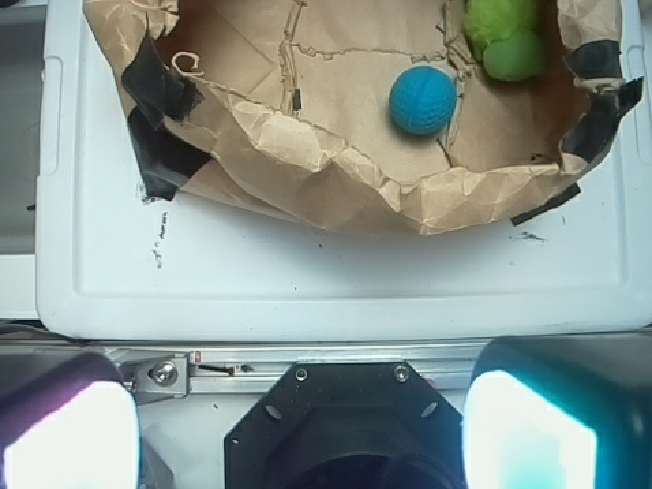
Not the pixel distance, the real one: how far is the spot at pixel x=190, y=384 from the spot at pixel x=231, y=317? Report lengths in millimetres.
53 millimetres.
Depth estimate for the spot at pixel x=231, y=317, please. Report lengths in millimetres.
284 millimetres.
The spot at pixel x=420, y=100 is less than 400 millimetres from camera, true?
Yes.
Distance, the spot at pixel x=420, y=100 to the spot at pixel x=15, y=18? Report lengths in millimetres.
314 millimetres.
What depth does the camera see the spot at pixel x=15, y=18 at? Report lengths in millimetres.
309 millimetres.
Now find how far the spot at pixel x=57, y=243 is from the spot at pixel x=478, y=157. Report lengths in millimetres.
279 millimetres.
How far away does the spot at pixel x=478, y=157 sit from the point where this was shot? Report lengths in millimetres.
292 millimetres.
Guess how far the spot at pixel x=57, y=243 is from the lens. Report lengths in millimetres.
279 millimetres.
